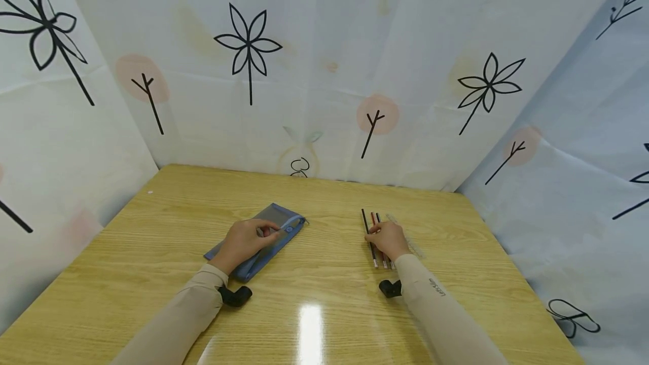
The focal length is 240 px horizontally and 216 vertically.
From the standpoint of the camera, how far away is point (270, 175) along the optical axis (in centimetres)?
77.8

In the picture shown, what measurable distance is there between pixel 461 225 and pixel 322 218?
16.59 inches

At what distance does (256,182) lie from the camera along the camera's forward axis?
0.74m

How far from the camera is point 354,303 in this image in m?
0.48

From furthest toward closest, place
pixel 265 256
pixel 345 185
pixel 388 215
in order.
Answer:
pixel 345 185
pixel 388 215
pixel 265 256

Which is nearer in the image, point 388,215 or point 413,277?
point 413,277

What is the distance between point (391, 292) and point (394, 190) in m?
0.41

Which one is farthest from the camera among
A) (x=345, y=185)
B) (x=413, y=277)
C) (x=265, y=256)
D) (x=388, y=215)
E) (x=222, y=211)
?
(x=345, y=185)

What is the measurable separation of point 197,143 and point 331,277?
55.4 centimetres

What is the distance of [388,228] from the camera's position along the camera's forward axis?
1.764 ft

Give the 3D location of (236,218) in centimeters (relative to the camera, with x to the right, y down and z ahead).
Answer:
(-23.0, 10.4, 61.3)

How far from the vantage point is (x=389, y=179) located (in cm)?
80.0

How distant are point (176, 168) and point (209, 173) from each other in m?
0.10

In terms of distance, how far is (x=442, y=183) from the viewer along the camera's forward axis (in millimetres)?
804

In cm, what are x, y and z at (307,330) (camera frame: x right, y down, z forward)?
(-3.4, 29.4, 42.2)

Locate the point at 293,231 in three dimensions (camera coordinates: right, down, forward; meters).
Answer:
(-0.082, 0.139, 0.601)

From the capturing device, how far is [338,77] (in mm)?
586

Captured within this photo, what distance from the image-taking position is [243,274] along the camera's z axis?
1.526 feet

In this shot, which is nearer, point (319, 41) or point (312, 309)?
point (312, 309)

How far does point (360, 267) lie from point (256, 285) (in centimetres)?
22.9

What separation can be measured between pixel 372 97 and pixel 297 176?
0.35 m

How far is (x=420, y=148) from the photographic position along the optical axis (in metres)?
0.71

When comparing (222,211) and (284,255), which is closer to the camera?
(284,255)
